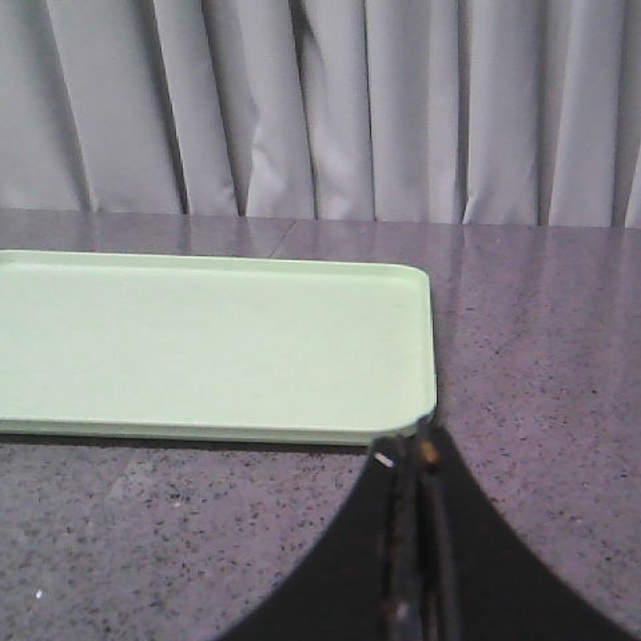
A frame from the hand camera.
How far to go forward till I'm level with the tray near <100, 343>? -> 27.7 cm
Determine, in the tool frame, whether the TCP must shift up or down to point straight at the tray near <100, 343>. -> Down
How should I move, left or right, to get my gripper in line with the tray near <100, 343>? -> Left
